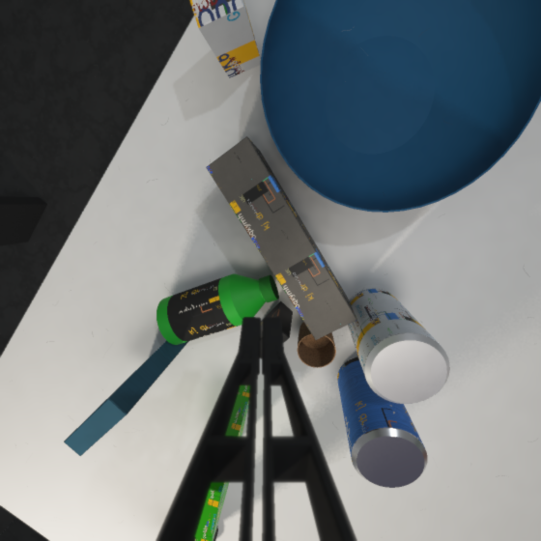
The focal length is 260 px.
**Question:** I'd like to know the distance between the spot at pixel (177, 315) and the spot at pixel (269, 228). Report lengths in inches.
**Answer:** about 6 inches

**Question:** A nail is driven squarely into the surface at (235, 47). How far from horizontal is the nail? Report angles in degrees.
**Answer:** about 0°

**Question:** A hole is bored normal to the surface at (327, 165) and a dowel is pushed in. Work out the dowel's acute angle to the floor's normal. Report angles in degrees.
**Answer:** about 30°

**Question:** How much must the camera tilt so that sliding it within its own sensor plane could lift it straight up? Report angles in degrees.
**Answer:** about 74°

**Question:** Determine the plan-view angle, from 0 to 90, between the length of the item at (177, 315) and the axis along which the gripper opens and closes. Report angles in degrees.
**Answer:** about 23°

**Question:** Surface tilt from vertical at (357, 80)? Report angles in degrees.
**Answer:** about 90°

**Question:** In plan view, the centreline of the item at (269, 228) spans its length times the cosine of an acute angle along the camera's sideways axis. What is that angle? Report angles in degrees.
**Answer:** about 58°

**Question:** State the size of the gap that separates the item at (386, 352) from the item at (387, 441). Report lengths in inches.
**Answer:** about 1 inch

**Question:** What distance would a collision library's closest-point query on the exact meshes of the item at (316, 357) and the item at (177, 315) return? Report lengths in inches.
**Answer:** about 2 inches

